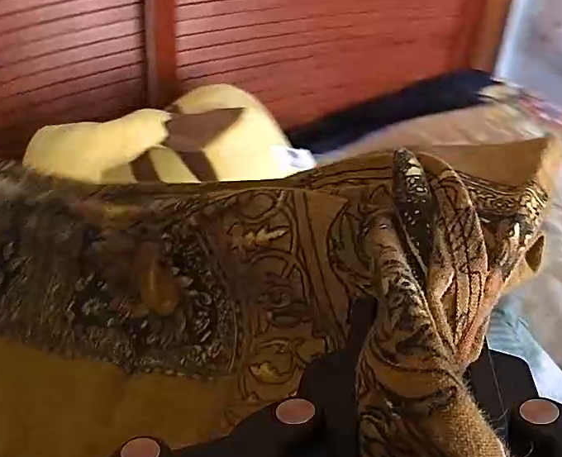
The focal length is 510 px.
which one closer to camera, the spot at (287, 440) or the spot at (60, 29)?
the spot at (287, 440)
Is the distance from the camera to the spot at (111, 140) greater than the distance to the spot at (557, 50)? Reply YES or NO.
NO
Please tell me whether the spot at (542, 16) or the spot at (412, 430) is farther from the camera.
the spot at (542, 16)
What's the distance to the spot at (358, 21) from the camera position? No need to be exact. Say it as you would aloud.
thirty-three inches
